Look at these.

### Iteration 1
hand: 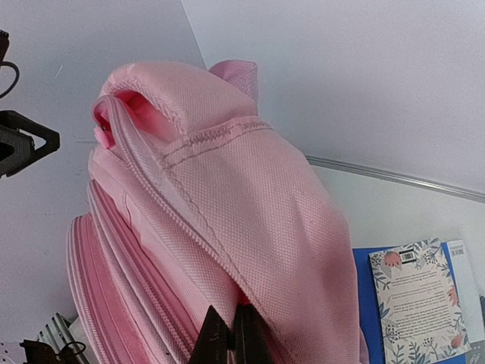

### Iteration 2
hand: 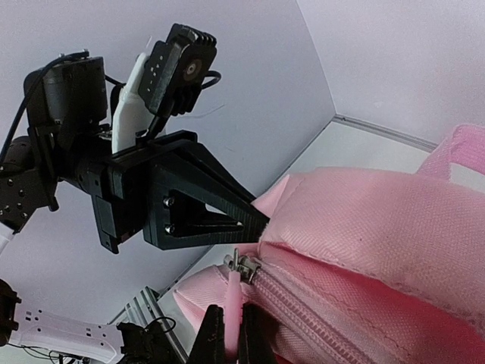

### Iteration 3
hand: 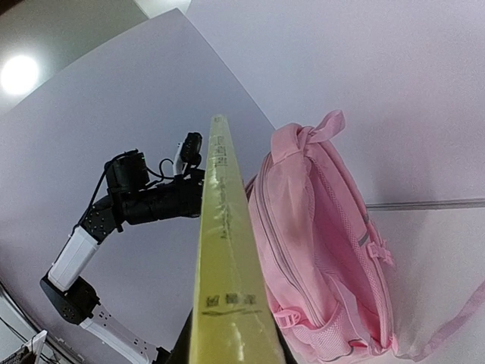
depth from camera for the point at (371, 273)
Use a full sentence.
The range from the camera to the point at (371, 273) is 35.7 centimetres.
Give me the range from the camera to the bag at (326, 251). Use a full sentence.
The camera depth at the bag at (326, 251) is 36.8 centimetres.
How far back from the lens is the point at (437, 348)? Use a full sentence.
Looking through the camera, the point at (437, 348) is about 28.1 centimetres away.
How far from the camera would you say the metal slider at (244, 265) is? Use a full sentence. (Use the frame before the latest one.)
In camera coordinates, the metal slider at (244, 265) has a depth of 9.1 centimetres.
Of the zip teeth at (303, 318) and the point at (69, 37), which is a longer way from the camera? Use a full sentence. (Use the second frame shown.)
Out of the zip teeth at (303, 318) and the point at (69, 37), the one further from the camera is the point at (69, 37).
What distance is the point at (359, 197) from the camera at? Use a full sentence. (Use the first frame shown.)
The point at (359, 197) is at a depth of 53.7 centimetres.
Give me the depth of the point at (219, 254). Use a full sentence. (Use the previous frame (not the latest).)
Relative to the camera, the point at (219, 254) sits at a depth of 61.3 centimetres.
